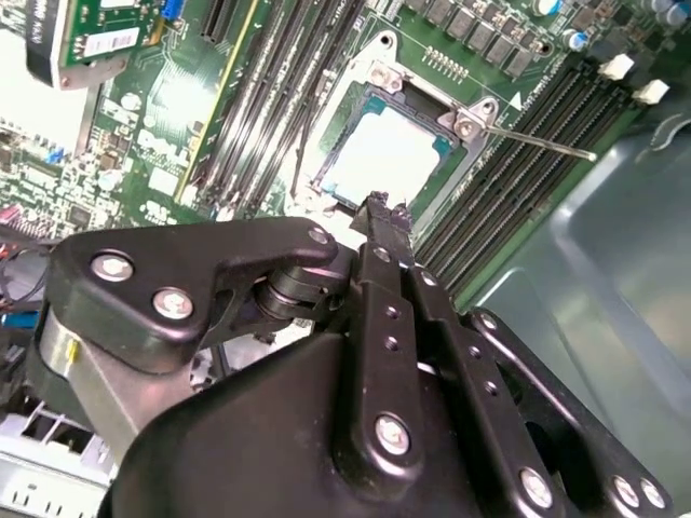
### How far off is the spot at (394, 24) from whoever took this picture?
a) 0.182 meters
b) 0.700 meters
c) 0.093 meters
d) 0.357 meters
a

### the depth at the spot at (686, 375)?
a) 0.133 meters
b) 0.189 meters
a

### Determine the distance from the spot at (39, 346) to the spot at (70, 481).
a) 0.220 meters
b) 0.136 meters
a

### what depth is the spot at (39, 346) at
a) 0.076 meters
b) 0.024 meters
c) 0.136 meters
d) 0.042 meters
a

